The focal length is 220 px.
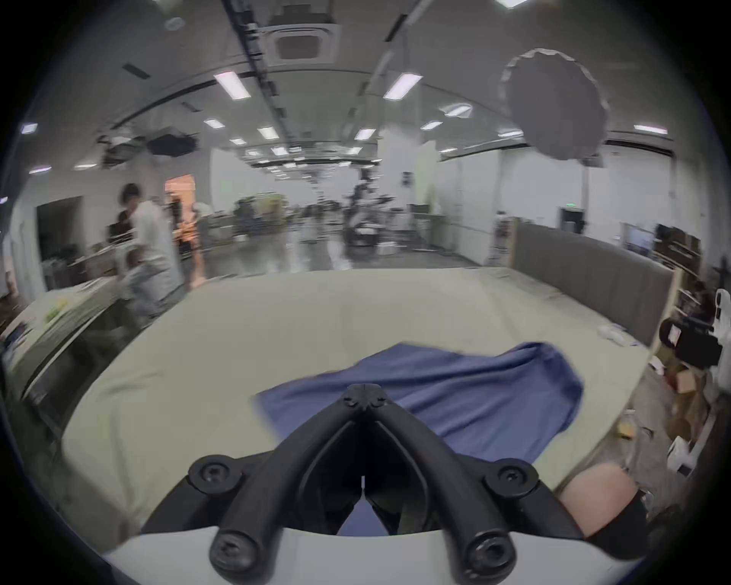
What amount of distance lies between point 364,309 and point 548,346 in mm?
573

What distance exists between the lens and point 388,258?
11.450 feet

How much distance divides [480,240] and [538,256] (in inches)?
84.44

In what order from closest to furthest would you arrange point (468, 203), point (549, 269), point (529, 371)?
point (529, 371) < point (549, 269) < point (468, 203)

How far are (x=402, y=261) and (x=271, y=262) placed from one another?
6.676ft

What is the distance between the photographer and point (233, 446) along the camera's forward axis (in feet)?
0.788

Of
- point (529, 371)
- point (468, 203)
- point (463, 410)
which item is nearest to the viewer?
point (463, 410)

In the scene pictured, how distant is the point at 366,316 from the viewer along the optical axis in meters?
0.670

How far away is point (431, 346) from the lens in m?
0.525

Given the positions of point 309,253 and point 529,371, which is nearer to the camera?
point 529,371

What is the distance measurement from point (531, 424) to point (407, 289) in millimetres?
699

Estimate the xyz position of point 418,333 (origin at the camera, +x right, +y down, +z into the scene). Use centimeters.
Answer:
(14.8, 11.1, 58.5)

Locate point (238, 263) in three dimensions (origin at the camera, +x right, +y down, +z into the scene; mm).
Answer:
(-2084, -496, 3151)

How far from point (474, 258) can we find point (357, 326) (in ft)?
10.663

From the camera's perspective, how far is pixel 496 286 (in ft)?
3.239

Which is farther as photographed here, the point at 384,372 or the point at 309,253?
the point at 309,253

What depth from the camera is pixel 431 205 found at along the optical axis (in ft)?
12.435

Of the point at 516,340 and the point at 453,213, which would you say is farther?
the point at 453,213

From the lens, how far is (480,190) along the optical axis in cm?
282.7

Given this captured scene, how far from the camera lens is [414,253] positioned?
3834 millimetres

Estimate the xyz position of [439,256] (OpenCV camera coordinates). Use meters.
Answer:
(1.324, -0.653, 3.681)

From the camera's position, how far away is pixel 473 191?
2.999 metres

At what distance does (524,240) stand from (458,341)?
1.183m
